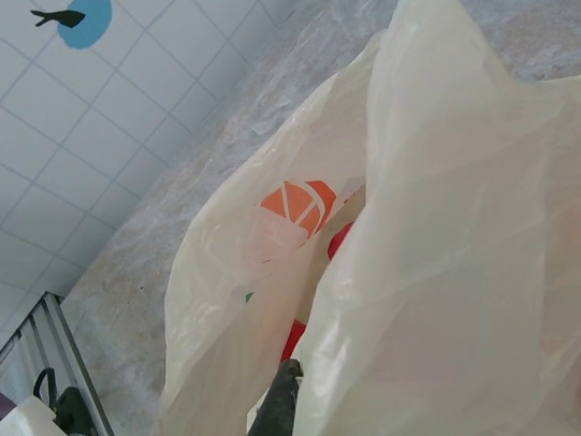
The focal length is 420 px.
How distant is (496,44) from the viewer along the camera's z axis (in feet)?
1.314

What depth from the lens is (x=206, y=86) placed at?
0.699 meters

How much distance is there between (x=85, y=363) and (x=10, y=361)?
0.632 feet

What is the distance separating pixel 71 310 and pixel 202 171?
10.73 inches

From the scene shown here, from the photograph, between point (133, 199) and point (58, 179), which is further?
point (133, 199)

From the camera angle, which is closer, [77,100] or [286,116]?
[286,116]

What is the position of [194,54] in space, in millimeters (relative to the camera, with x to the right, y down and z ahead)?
(-151, -258, 669)

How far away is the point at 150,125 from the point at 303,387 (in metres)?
0.653

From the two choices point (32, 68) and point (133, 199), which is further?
point (133, 199)

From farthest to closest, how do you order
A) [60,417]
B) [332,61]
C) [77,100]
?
[77,100] > [332,61] > [60,417]

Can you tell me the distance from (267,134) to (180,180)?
0.150 m

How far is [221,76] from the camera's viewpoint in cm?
70.9

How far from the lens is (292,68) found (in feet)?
1.915

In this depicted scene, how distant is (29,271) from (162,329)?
30.2 cm

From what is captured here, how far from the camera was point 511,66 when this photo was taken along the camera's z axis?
1.239 ft

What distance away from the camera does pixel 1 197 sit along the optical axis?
0.573m

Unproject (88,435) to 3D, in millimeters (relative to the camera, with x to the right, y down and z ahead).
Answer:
(-209, 225, 428)

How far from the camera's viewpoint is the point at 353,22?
0.556 metres

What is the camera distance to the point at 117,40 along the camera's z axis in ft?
1.954

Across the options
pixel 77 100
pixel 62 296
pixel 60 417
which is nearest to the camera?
pixel 60 417

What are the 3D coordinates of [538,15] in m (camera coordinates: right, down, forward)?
(0.231, -0.189, 0.390)

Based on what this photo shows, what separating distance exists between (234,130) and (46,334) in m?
0.394

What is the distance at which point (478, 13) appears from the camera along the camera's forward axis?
43.6 cm
